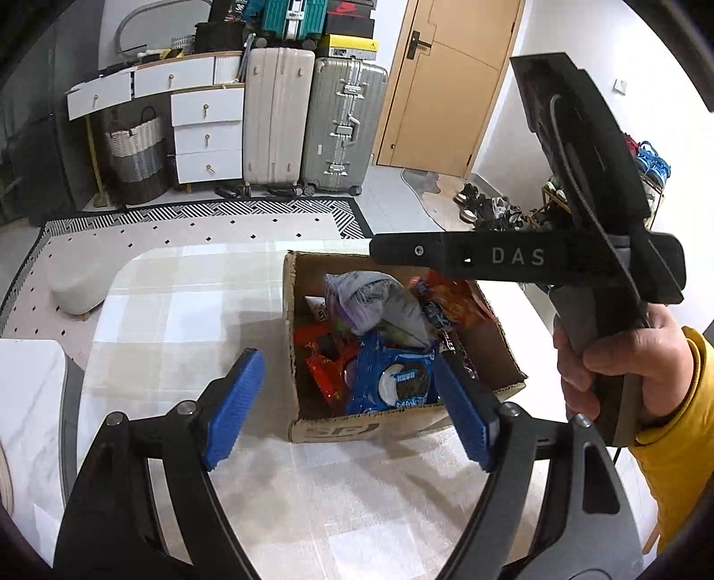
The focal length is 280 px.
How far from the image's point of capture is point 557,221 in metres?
1.283

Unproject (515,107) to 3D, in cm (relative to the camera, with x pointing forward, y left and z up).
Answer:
(158.4, -133.4, 137.9)

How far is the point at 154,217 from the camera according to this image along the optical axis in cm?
107.6

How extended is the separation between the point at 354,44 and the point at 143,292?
4.520 ft

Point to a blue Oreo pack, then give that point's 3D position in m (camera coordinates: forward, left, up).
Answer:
(397, 384), at (0.179, -0.034, -0.073)

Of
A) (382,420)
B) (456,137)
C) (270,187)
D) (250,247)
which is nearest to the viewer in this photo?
(382,420)

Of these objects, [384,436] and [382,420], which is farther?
[384,436]

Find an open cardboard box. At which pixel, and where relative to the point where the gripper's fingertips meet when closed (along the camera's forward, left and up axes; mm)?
[339,428], offset (37, 6, -67)

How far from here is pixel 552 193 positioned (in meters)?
1.199

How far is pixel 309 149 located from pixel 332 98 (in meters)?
0.285

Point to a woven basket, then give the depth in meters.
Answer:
(139, 156), 0.963 meters

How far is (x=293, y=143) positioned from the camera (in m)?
1.188

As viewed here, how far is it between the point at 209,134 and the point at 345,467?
135.0 cm

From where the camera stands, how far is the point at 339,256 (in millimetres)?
265

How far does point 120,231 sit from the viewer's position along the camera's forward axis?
0.968 m

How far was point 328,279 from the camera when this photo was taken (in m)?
0.224

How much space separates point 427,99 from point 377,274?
197.5 centimetres

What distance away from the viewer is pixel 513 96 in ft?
5.096

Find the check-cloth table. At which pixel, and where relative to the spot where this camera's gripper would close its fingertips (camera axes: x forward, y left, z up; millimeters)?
(188, 312), offset (170, 202, -7)

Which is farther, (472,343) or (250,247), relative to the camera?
(250,247)

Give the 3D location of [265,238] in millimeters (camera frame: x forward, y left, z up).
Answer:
(1103, 348, 171)
